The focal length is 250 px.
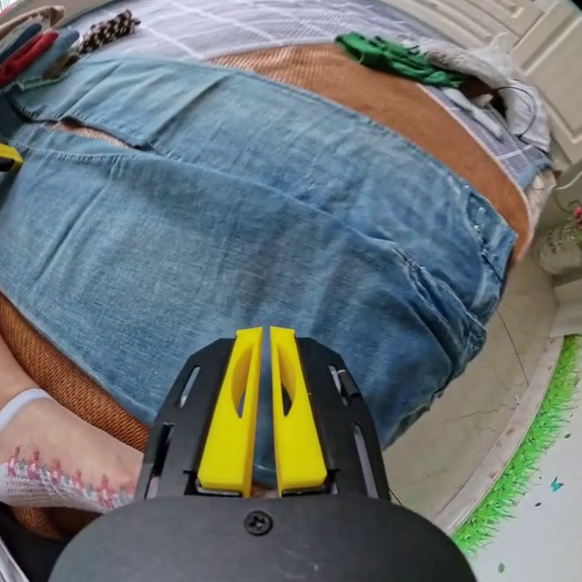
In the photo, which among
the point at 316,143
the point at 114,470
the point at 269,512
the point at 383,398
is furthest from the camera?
the point at 316,143

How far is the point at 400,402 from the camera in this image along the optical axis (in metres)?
0.21

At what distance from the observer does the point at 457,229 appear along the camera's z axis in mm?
298

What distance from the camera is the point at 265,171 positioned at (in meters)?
0.27

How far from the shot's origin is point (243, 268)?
212 millimetres

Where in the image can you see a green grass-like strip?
(530, 443)

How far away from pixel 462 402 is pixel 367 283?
944mm

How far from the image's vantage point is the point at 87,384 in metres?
0.17

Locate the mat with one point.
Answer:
(381,96)

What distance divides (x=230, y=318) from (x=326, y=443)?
154 millimetres

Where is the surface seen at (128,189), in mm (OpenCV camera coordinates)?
(-169, -115, 222)

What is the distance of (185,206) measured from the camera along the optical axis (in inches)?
8.49

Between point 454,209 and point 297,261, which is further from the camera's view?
point 454,209

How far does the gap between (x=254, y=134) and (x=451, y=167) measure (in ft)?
1.10

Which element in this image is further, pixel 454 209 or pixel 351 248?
pixel 454 209

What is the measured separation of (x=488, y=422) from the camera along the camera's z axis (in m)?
0.79

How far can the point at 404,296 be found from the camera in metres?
0.22

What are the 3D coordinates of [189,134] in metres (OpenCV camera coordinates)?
(-0.123, -0.202, 0.270)

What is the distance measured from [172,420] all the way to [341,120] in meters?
0.41
